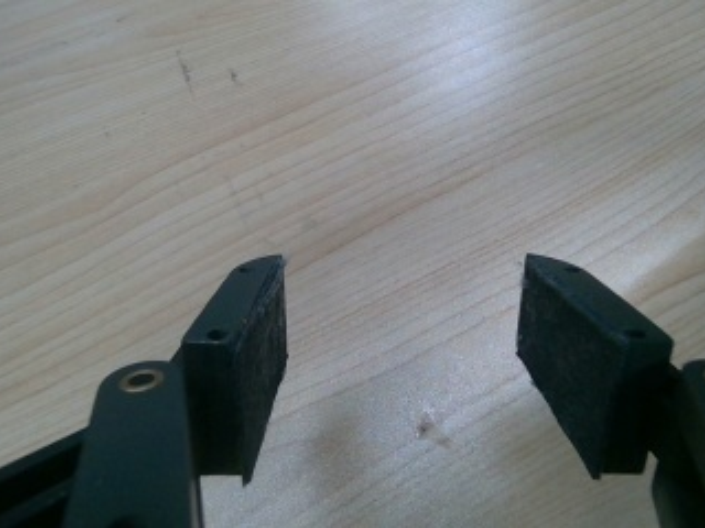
How far does the camera sit from point (16, 366)?
Answer: Close to 6.2 in.
For this image, determine the depth of point (516, 390).
Answer: About 5.2 in.
Which is further into the scene, point (276, 251) or point (353, 113)?
Answer: Farther: point (353, 113)
Now determine: point (153, 236) or point (201, 430), which is farther from the camera?
Answer: Point (153, 236).
Say how far point (201, 430) is from point (197, 223).
Answer: That's roughly 4.7 in.
Estimate the camera's range to point (197, 223).
Answer: About 7.1 in from the camera.
